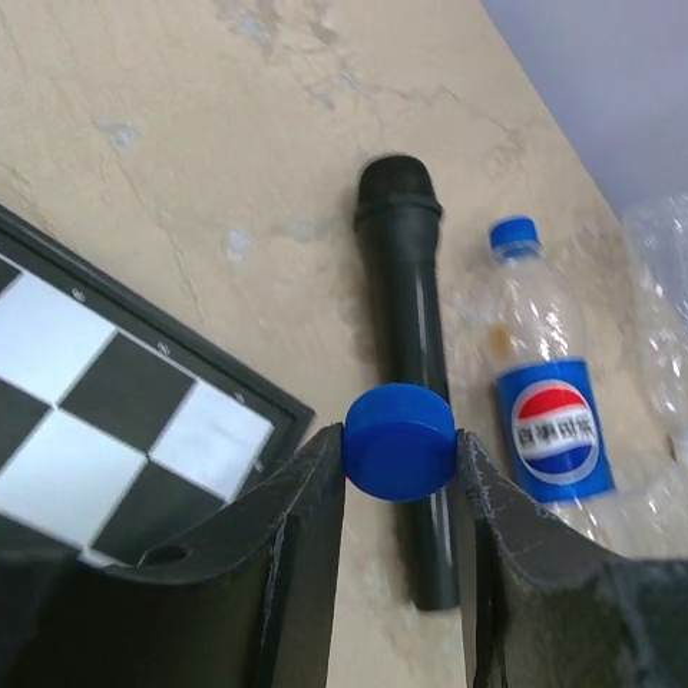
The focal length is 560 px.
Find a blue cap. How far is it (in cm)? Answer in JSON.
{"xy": [399, 426], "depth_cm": 12.8}
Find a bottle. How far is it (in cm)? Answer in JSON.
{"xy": [682, 359], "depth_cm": 44.1}
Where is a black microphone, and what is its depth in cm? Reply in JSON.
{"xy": [399, 211], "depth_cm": 28.7}
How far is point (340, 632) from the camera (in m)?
0.25
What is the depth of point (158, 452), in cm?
20.9
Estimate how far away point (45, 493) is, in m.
0.18
